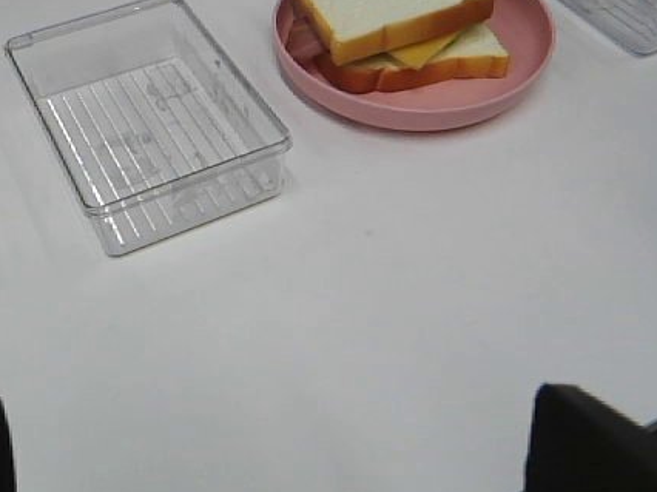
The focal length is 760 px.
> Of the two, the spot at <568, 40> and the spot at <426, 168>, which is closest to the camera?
spot at <426, 168>
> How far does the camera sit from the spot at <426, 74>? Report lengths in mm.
565
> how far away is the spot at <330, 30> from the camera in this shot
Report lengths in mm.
534
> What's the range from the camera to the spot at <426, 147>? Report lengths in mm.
535
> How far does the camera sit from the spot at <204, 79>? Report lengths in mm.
558
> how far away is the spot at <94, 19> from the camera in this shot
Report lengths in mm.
539
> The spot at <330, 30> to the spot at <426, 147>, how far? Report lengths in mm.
106
